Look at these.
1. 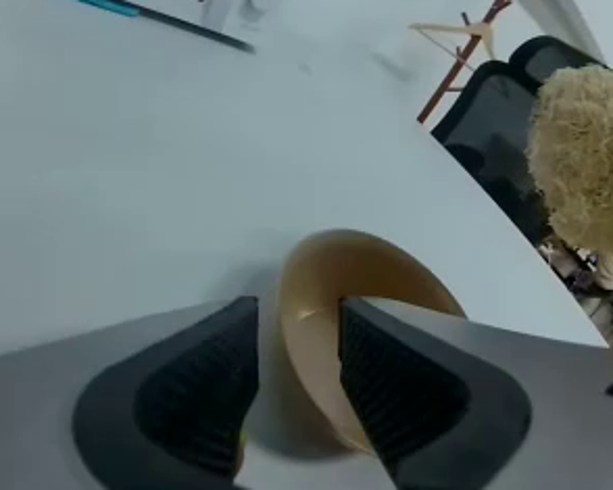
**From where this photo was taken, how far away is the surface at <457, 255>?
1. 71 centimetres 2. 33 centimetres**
2

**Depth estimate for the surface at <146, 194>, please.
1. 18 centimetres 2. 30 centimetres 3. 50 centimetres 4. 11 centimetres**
1

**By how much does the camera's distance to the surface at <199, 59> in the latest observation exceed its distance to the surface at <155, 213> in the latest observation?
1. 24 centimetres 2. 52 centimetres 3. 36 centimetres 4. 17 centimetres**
4

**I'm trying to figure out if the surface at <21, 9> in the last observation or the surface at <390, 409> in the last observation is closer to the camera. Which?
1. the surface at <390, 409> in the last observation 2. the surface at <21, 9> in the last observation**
1

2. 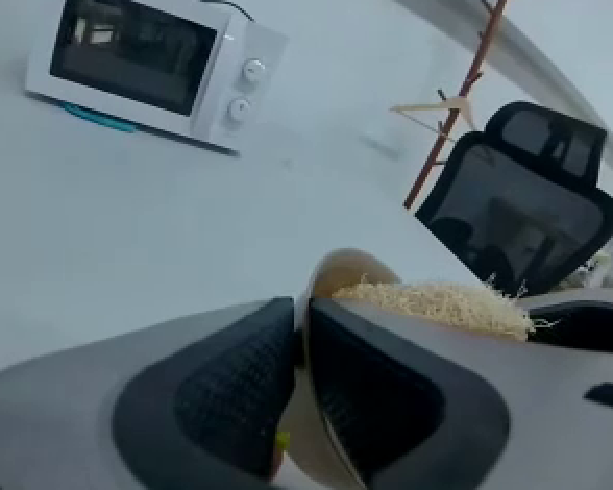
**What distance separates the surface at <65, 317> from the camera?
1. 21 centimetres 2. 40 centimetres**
1

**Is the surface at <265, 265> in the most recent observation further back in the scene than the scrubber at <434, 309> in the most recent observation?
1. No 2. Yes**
2

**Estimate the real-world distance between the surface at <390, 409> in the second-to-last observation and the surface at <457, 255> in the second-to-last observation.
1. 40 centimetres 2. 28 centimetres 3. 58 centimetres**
2

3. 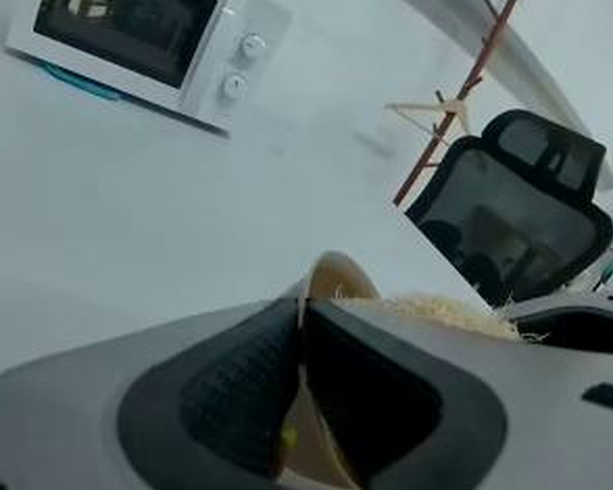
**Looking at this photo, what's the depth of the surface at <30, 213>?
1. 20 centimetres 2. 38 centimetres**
1

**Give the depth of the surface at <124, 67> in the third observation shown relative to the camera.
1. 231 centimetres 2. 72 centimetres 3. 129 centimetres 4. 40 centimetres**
4

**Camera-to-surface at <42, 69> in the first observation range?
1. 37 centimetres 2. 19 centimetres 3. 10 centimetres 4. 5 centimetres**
2

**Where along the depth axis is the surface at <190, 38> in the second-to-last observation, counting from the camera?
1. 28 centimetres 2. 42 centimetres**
2

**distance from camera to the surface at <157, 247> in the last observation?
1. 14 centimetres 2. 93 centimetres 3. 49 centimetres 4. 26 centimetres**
4

